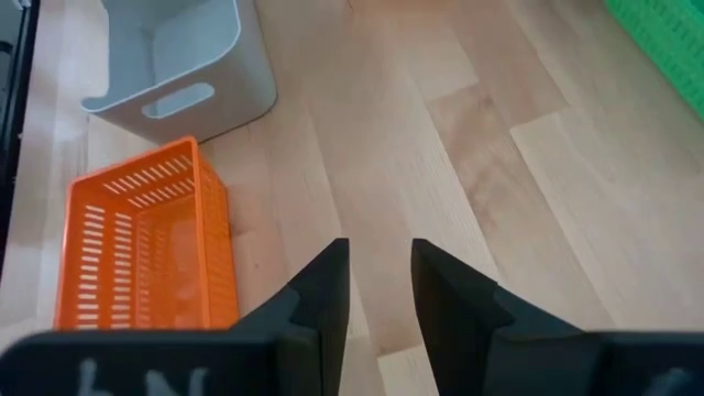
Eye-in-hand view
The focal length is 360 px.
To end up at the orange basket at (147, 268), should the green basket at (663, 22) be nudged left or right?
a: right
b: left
b
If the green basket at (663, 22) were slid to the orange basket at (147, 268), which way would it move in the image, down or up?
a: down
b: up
a
